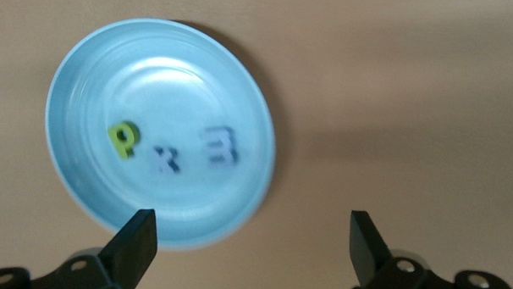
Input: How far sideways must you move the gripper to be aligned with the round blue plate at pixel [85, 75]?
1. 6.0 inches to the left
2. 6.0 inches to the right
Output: 1
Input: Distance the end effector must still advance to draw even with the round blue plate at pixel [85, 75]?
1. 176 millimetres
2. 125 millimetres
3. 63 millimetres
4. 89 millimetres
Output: 2
